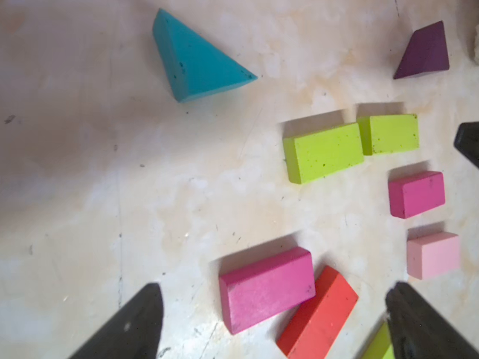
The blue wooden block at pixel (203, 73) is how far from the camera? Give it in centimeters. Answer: 14.4
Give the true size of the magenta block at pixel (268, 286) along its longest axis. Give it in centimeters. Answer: 6.2
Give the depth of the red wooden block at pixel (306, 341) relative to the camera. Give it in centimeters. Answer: 19.0
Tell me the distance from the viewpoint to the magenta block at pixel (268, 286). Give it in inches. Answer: 6.9
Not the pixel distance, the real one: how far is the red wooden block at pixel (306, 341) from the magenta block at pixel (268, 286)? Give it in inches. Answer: 1.9
